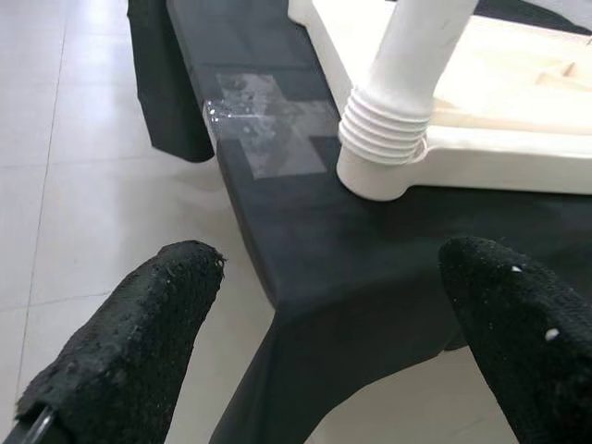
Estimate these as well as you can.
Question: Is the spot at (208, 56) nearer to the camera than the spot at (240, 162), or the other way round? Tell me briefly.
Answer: The spot at (240, 162), it seems.

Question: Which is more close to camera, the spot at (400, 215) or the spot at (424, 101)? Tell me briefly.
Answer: Closer: the spot at (424, 101)

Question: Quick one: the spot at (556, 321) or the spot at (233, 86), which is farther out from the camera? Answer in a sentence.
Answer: The spot at (233, 86) is farther.

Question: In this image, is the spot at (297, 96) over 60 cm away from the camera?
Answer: No

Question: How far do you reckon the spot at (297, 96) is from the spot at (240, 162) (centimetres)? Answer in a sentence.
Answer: The distance is about 10.4 cm.

